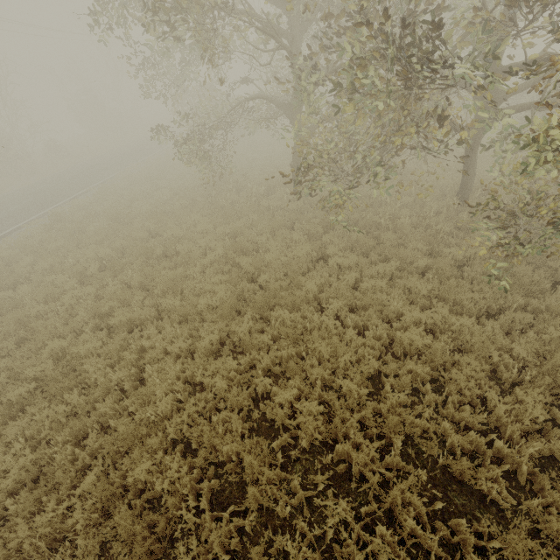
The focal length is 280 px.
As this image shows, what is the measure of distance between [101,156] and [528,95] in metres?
34.2

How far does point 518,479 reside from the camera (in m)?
4.14

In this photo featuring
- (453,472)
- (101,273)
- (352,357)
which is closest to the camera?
(453,472)

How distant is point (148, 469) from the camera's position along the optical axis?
475 cm

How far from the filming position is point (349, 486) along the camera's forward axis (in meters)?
4.33

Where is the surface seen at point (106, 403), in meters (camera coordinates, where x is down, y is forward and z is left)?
(2.53, 5.71, 3.54)

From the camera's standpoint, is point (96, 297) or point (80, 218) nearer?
point (96, 297)

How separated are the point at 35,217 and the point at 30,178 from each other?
41.9ft

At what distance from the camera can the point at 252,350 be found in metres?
6.44

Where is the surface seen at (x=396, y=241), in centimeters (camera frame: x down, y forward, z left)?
(-125, 902, -376)

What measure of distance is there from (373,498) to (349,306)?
4033 mm

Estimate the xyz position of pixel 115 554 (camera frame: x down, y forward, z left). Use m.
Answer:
(3.92, 4.00, 2.35)

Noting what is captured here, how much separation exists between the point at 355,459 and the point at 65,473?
15.6ft

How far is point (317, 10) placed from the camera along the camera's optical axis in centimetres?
1002

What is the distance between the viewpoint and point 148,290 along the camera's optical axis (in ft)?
30.0

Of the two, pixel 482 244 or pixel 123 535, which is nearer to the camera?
pixel 123 535

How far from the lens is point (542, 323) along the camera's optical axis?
18.8 feet

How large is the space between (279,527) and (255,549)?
567 millimetres

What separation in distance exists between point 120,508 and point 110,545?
434 millimetres

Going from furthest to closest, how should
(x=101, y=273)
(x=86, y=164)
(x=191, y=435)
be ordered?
(x=86, y=164)
(x=101, y=273)
(x=191, y=435)

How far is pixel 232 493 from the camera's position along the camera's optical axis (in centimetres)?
444

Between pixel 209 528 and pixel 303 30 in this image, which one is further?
pixel 303 30

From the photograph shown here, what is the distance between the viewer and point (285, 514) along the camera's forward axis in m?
4.04
